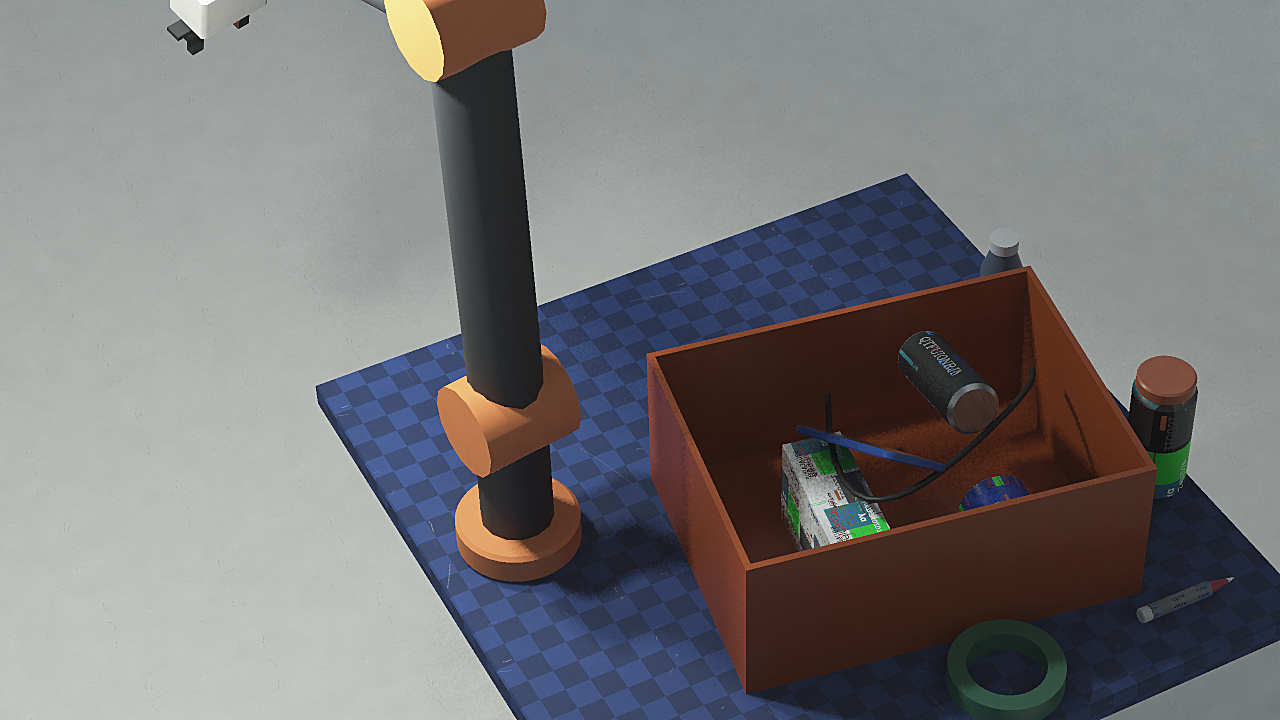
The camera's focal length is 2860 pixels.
**What's the depth to the surface at (x=1014, y=544) (m)?**
2.65

**Depth of the phone near (x=871, y=448) from the viewer (m)?**
2.64

**Between the phone near (x=871, y=448) and the marker near (x=1180, y=599), how far is it (m)?**
0.35

**Camera distance of the marker near (x=1180, y=599) (m)?**
2.73

**How far is the surface at (x=131, y=579) located from the surface at (x=1028, y=638) (m)?**
1.72

**Q: distance between the surface at (x=980, y=245) and the surface at (x=109, y=212) (m)?**
1.39

